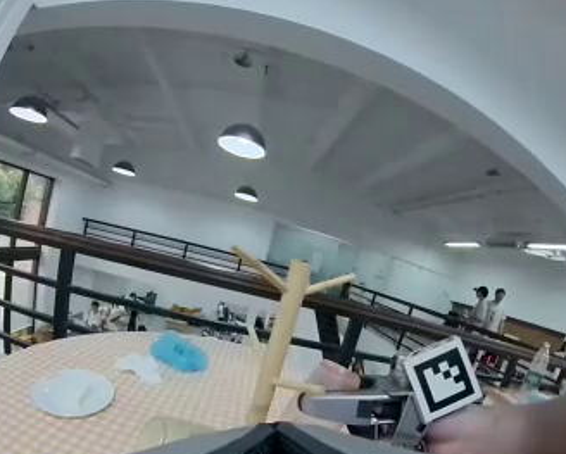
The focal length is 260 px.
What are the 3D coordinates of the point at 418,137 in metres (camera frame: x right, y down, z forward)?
(2.152, -1.525, 4.057)

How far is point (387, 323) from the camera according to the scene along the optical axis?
43.45 inches

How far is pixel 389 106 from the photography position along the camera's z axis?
144.14 inches

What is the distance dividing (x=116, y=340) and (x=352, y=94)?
405.3 cm

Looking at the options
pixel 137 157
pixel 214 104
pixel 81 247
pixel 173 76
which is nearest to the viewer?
pixel 81 247

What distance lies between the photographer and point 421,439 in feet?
0.622

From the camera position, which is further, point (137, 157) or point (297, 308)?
point (137, 157)

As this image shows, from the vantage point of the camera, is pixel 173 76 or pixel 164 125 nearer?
pixel 173 76

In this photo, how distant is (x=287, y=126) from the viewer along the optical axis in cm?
501.0

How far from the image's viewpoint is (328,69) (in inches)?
131.89

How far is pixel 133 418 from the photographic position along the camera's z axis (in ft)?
1.103

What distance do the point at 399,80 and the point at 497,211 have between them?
494.1cm

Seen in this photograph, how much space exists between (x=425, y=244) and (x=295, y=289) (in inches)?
306.18

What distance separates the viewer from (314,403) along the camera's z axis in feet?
0.745

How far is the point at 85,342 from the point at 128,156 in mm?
6828

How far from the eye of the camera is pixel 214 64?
3.595 meters

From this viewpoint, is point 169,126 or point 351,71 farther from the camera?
point 169,126

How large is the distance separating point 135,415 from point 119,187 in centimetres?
727.8

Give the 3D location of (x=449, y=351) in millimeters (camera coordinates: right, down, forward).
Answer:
(169, 115, 215)

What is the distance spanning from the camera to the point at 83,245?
0.971 m

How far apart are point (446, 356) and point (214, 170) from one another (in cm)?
675.0

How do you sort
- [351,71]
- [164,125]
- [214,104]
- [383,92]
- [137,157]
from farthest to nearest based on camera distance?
1. [137,157]
2. [164,125]
3. [214,104]
4. [383,92]
5. [351,71]

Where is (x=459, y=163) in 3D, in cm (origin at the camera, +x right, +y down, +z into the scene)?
(299.6, -122.7, 413.7)
